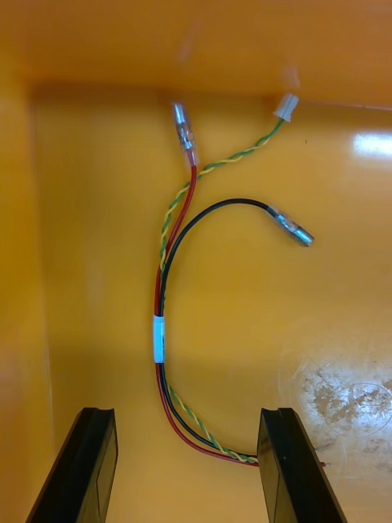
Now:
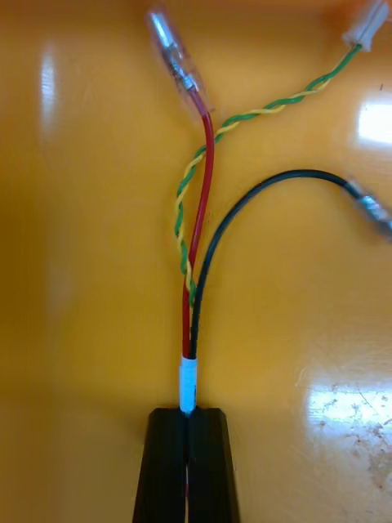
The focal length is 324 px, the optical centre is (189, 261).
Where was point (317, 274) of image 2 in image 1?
[269, 263]
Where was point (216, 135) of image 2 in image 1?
[198, 175]
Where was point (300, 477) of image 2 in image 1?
[264, 406]
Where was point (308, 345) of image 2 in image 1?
[265, 311]
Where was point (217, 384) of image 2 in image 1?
[204, 338]
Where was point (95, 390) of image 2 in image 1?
[121, 341]
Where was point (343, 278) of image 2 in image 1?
[287, 265]
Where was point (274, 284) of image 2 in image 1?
[240, 269]
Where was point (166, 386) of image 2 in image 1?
[169, 339]
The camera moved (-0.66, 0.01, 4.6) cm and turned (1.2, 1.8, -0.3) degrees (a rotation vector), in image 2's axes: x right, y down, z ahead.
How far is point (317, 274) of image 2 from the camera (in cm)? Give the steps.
In image 1: (269, 263)
Lens distortion: small
With the camera's turn undone = (269, 263) rotated by (-1.2, -1.8, 0.3) degrees = (258, 270)
Parallax in x = 258 - 317 = -59 px
Pixels from centre = 258 - 189 = 69 px
Depth = (focal length * move right - pixels from centre * move ahead) / parallax = (324 * (-0.66) - 69 * 4.6) / (-59) = (-213.84 - 317.4) / (-59) = -531.24 / (-59) = 9.0 cm
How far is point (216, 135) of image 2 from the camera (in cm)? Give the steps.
In image 1: (198, 175)
Lens distortion: small
With the camera's turn undone = (198, 175) rotated by (-1.2, -1.8, 0.3) degrees = (188, 182)
Parallax in y = 182 - 135 = 47 px
Pixels from centre = 182 - 261 = -79 px
Depth = (focal length * move down - pixels from centre * move ahead) / parallax = (324 * 0.01 - (-79) * 4.6) / 47 = (3.24 - (-363.4)) / 47 = 366.64 / 47 = 7.8 cm
